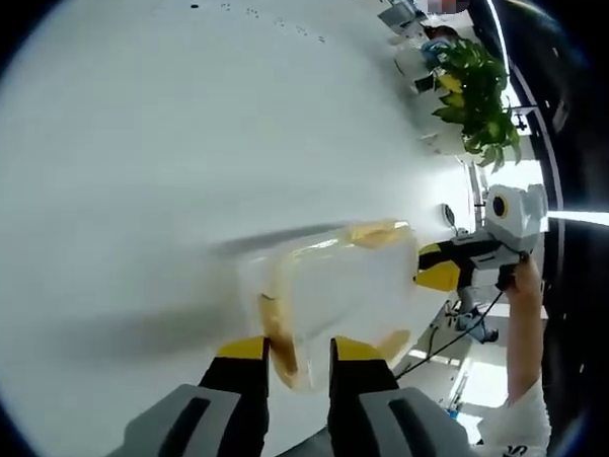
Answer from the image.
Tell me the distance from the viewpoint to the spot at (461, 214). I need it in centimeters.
Approximately 75.7 cm.

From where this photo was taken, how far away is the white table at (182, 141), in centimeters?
About 14.3 cm from the camera.

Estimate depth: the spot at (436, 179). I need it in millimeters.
Estimated at 518 mm.

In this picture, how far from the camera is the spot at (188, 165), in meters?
Roughly 0.147 m.

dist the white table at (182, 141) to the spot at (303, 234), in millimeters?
Just about 141 mm.

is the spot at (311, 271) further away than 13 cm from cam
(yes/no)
yes

